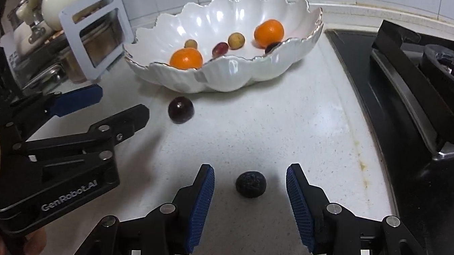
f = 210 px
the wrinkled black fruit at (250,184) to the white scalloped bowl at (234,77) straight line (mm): 97
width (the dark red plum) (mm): 29
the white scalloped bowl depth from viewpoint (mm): 190
